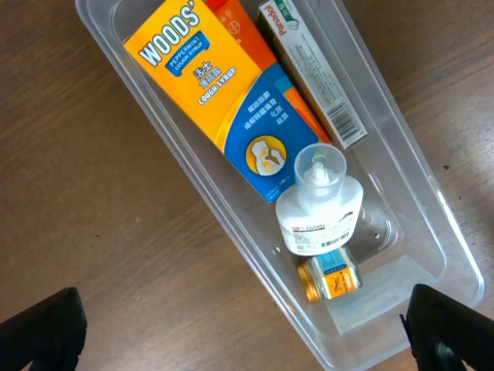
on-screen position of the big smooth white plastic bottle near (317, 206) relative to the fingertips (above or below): above
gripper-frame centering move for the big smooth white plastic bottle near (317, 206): 4.5 centimetres to the right, 3.4 centimetres down
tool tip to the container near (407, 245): 27.6 centimetres
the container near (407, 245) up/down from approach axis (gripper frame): 12.2 centimetres down
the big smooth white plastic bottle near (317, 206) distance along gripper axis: 11.7 centimetres
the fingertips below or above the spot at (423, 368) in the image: above
